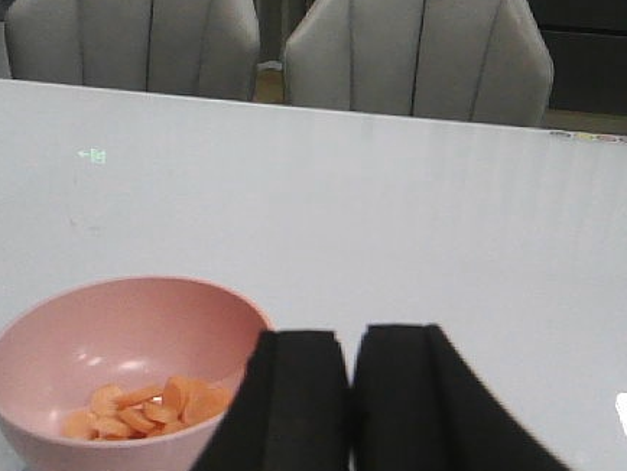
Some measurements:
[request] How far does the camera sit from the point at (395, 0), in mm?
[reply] 1319 mm
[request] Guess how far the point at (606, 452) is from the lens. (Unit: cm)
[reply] 39.3 cm
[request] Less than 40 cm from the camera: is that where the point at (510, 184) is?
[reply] No
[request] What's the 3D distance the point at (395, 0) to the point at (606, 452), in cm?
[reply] 108.3 cm
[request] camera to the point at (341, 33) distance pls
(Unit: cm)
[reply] 129.7 cm
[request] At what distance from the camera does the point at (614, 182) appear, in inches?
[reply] 29.7 in
